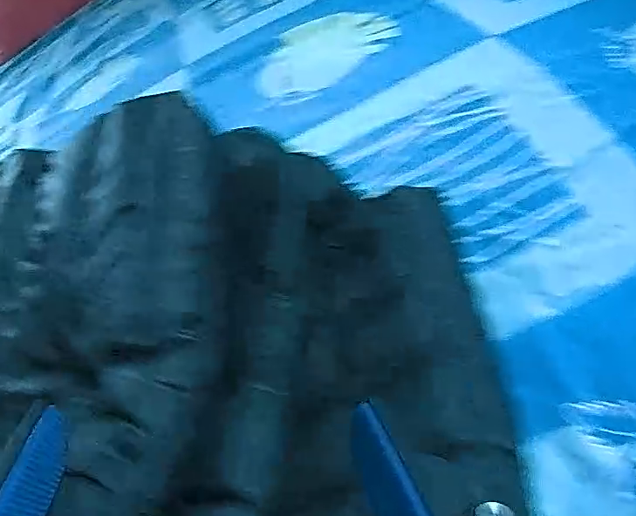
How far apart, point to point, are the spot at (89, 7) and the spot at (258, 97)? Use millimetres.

899 mm.

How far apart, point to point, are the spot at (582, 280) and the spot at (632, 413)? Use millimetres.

72 mm.

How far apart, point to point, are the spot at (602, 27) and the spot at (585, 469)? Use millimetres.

324 mm.

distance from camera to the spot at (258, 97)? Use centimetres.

46.7 cm.

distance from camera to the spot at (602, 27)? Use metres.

0.347 m.

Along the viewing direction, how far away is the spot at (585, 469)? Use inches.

7.5 in.

